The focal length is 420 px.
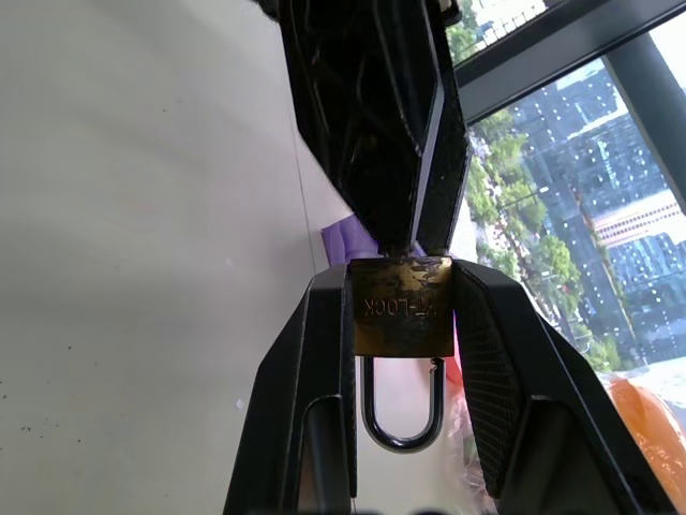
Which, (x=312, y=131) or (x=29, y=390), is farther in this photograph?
(x=29, y=390)

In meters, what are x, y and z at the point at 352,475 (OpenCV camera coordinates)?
(0.002, 0.037, 0.071)

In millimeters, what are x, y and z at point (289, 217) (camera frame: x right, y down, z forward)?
(-42, -35, 374)

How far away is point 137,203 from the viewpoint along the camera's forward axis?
24.1 centimetres

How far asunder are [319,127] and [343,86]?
0.010 m

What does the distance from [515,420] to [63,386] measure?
0.589 feet

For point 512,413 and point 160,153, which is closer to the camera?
point 512,413

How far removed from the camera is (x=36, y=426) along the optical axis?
0.159 meters

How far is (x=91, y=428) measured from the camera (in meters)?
0.174

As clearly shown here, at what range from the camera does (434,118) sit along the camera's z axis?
88 millimetres

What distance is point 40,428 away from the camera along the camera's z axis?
15.9 cm

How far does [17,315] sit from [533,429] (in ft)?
0.627

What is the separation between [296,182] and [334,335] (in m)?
0.349

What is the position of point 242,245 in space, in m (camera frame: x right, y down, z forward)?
(-0.068, -0.009, 0.305)

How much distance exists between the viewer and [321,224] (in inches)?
16.08

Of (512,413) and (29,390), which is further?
(29,390)

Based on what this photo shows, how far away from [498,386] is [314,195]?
368 millimetres

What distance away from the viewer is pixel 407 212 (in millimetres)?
102

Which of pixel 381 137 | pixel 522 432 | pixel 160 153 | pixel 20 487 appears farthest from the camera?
pixel 160 153

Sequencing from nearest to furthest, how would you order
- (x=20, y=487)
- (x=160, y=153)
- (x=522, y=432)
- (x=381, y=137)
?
(x=522, y=432) < (x=381, y=137) < (x=20, y=487) < (x=160, y=153)

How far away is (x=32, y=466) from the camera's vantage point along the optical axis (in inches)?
6.02

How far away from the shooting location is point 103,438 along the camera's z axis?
0.578 ft

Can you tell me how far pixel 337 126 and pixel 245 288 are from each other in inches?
8.44
